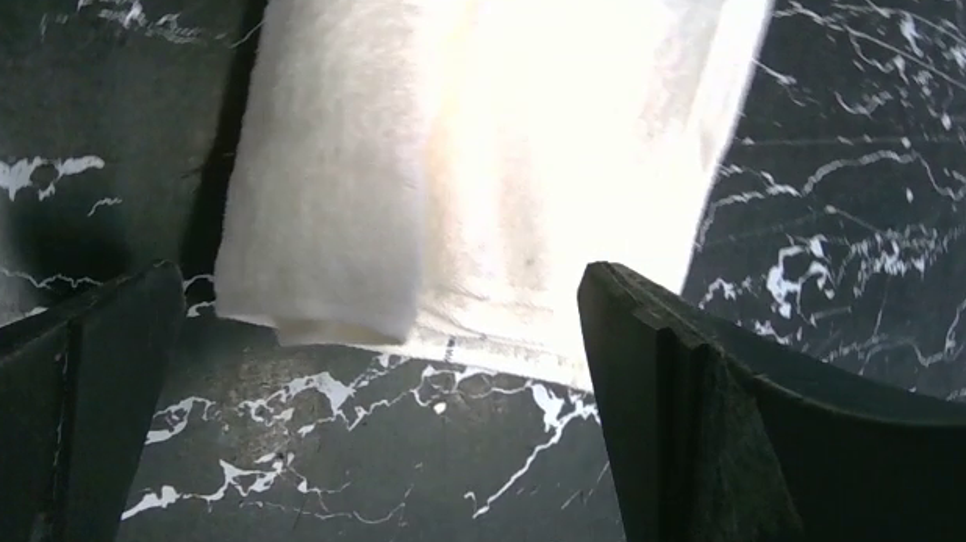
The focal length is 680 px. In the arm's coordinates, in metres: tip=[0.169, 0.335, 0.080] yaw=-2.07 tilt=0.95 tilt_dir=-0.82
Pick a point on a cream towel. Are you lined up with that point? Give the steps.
Cream towel: at (488, 125)
Spot straight below the gripper: (356, 268)
Gap right in the picture: about 0.057 m
Gap up in the picture: about 0.039 m
Picture right, in the arm's axes = (cos(yaw), sin(yaw)) = (cos(-2.07), sin(-2.07)) = (-0.479, -0.878)
Picture up, in the arm's axes = (-sin(yaw), cos(yaw)) = (0.878, -0.479)
Move = gap right * picture right + gap up * picture up = 0.057 * (-0.479, -0.878) + 0.039 * (0.878, -0.479) = (0.007, -0.069) m
Target = tip + move = (0.169, 0.335) + (0.007, -0.069) = (0.176, 0.266) m
Length of the move = sqrt(0.007^2 + (-0.069)^2) = 0.069 m
Lined up (within 0.02 m)? 0.069 >= 0.02, so no
